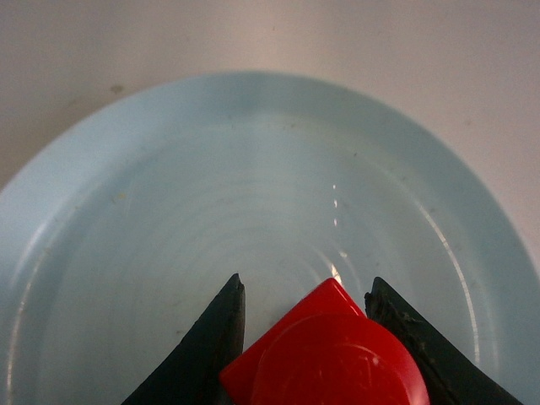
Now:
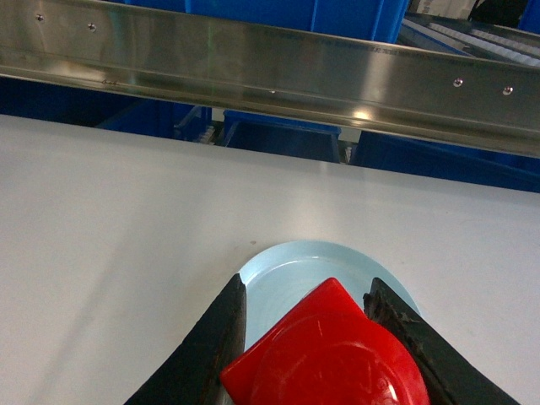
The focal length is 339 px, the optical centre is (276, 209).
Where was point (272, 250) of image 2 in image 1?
[140, 101]
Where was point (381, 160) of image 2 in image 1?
out of view
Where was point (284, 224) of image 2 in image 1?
[197, 45]
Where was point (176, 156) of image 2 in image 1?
out of view
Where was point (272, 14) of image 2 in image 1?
out of view
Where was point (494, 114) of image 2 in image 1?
out of view
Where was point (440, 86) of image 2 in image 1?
out of view
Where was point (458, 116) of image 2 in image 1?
out of view
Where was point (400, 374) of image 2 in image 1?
on the gripper
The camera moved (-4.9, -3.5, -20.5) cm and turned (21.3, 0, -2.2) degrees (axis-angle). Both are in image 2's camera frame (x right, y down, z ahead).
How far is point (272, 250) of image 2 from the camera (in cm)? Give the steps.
In image 1: (140, 101)
Lens distortion: small
Without the rotation = (140, 101) rotated by (-21.3, 0, 2.2) degrees = (148, 226)
Parallax in x = 148 - 272 = -124 px
Pixels from centre = 148 - 276 = -128 px
Depth = (focal length · move right - pixels from centre · move ahead) / parallax = (339 · (-4.9) - (-128) · (-20.5)) / (-124) = (-1661.1 - 2624) / (-124) = -4285.1 / (-124) = 34.6 cm
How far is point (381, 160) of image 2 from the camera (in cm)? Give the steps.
In image 1: out of view, so can't triangulate
Estimated depth ≈ 72.3 cm
